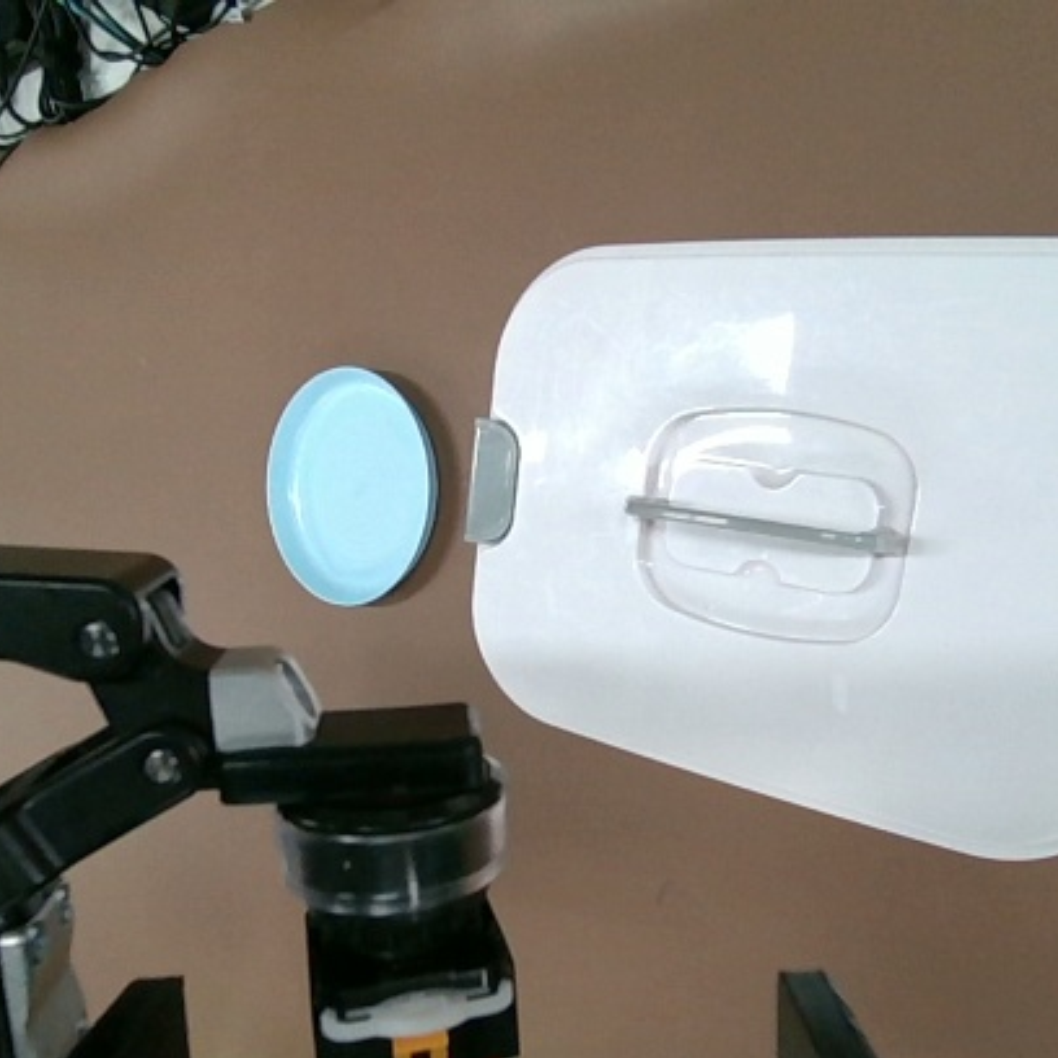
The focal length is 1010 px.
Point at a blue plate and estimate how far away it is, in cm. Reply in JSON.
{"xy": [348, 473], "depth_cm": 78.9}
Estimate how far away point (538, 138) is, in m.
0.670
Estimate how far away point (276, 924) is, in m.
0.906
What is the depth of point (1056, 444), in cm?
36.6
